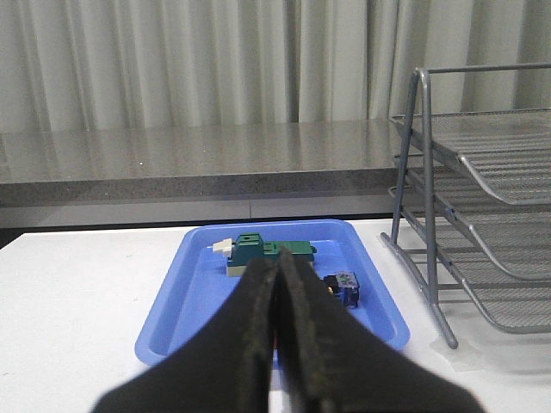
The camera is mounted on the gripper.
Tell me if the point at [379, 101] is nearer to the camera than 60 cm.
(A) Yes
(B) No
(B) No
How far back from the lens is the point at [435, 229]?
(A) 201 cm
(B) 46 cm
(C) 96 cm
(B) 46 cm
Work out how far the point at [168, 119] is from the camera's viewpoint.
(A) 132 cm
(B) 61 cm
(A) 132 cm
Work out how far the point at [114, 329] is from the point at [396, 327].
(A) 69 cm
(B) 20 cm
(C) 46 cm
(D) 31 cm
(D) 31 cm
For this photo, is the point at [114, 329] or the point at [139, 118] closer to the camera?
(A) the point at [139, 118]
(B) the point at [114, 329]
(B) the point at [114, 329]
